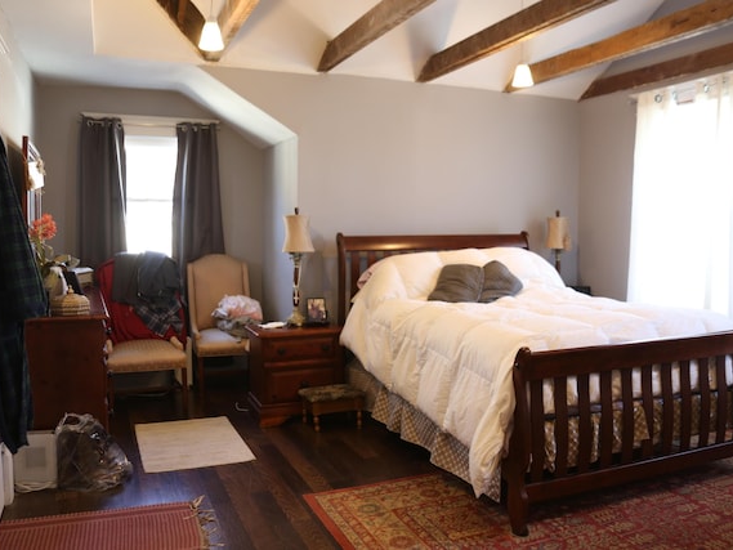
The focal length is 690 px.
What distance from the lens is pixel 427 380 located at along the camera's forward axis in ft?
11.7

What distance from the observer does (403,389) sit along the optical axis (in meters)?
3.81

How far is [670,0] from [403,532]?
4.24m

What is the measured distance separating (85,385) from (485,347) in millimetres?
2035

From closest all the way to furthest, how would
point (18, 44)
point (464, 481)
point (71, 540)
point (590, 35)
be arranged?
point (71, 540), point (464, 481), point (18, 44), point (590, 35)

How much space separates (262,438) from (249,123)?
2421mm

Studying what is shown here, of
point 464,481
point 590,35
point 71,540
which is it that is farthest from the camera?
point 590,35

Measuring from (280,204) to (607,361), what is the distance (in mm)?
3007

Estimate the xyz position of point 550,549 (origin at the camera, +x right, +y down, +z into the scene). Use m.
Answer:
(0.73, 1.09, 2.76)

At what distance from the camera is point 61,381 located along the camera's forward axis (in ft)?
11.6

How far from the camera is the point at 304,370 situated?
4556 millimetres

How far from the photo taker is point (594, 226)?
5.70m

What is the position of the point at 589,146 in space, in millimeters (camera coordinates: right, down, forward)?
(1852, -1070, 5747)

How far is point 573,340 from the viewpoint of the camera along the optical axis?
3.17m

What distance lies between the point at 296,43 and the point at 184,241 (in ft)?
6.27

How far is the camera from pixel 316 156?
492 centimetres

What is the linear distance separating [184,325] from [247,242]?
965mm

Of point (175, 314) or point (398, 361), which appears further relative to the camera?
point (175, 314)

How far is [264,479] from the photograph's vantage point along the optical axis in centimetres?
354

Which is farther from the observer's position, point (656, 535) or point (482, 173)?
point (482, 173)

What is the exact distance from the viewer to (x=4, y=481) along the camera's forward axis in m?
3.21

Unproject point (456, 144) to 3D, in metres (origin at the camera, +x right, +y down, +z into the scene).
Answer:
(0.70, -1.01, 5.38)

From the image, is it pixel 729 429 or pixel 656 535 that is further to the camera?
pixel 729 429
